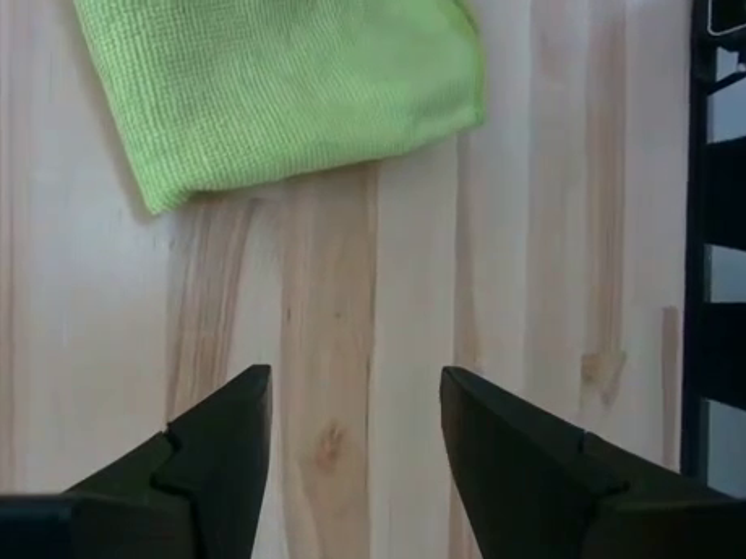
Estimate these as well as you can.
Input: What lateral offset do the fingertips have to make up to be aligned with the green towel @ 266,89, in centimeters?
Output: 2.5 centimeters left.
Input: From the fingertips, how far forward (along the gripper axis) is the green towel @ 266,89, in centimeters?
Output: 10.0 centimeters.
